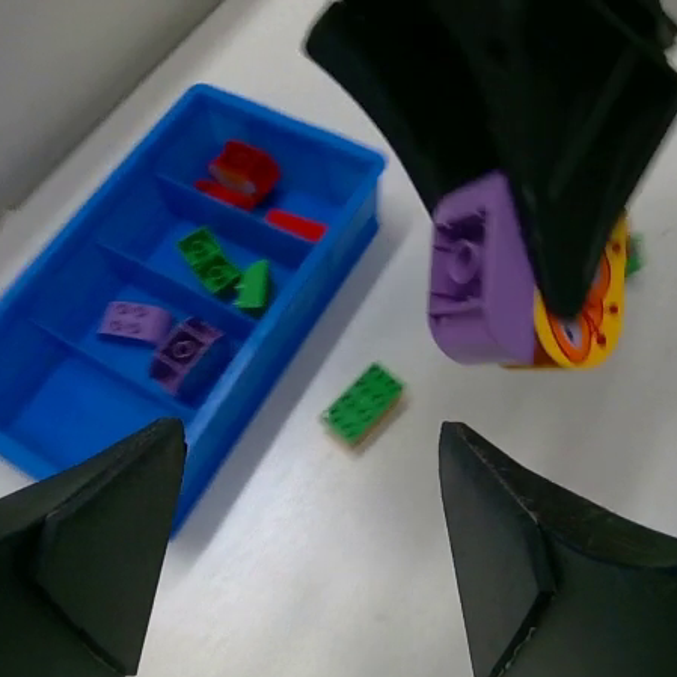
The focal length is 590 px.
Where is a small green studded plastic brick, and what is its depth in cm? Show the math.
Position in the image: (356, 413)
Opposite edges: (335, 433), (393, 376)
Size in pixels = sqrt((393 - 335)^2 + (433 - 376)^2) = 81 px
Physical size ≈ 6.3 cm
Distance from the camera = focal length * physical size / size in pixels = 590 * 6.3 / 81 = 45.9 cm
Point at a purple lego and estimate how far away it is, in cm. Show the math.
Position in the image: (483, 282)
Opposite edges: (481, 178), (481, 362)
Size in pixels = 362 - 178 = 184 px
Physical size ≈ 5.7 cm
Distance from the camera = focal length * physical size / size in pixels = 590 * 5.7 / 184 = 18.3 cm
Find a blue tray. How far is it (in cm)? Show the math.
Position in the image: (50, 392)
Opposite edges: (67, 223), (283, 367)
Size in pixels = sqrt((283 - 67)^2 + (367 - 223)^2) = 260 px
Physical size ≈ 20.5 cm
Distance from the camera = focal length * physical size / size in pixels = 590 * 20.5 / 260 = 46.5 cm
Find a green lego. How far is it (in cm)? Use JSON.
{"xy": [255, 282], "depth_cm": 49.0}
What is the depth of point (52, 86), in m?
0.58
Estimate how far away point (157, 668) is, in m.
0.41
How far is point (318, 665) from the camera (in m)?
0.41
